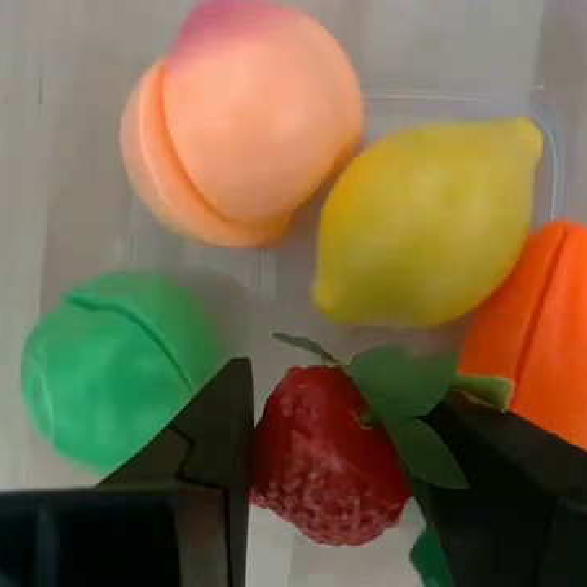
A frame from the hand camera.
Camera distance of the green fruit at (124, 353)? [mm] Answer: Close to 113 mm.
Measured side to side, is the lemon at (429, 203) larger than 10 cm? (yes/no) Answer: no
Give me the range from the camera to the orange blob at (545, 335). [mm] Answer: The orange blob at (545, 335) sits about 100 mm away.
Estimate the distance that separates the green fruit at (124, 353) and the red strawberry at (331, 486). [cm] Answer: Roughly 5.5 cm.
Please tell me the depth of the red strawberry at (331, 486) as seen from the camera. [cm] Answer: About 8.2 cm from the camera.
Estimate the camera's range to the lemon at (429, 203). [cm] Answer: Approximately 10.1 cm.
